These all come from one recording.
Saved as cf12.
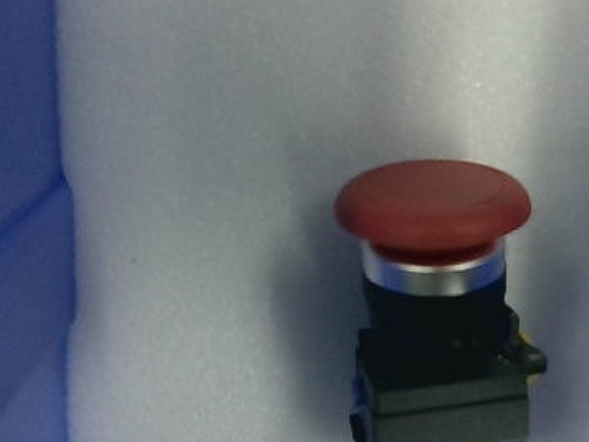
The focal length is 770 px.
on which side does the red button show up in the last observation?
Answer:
right
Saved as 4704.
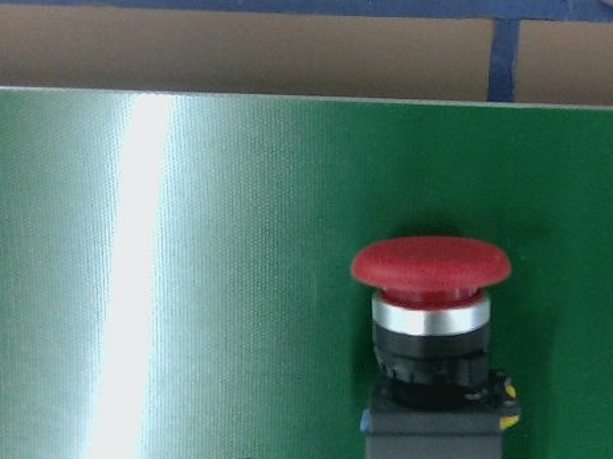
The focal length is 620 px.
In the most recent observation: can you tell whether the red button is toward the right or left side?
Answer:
right
